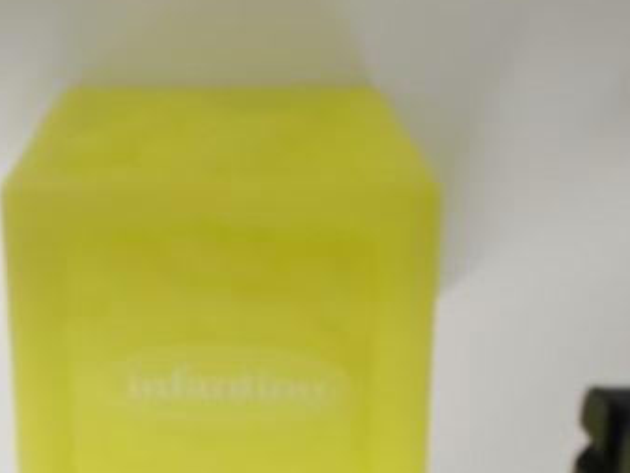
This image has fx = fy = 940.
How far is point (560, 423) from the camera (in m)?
0.185
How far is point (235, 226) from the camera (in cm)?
12.1
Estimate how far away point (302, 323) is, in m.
0.125
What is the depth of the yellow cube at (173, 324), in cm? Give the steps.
Physical size ≈ 5.6 cm
Endpoints: (12, 324), (431, 324)
Size in pixels = 431 - 12 = 419 px
Distance from the camera = focal length · physical size / size in pixels = 940 · 5.6 / 419 = 12.6 cm
